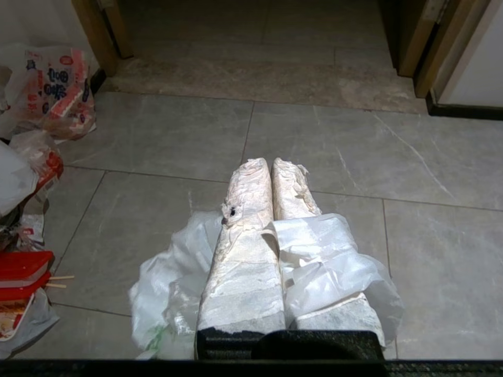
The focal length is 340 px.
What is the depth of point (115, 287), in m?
0.80
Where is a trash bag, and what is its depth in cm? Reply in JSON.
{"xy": [46, 102], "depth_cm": 100.1}
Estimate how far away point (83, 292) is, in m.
0.80
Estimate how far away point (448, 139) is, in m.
1.03
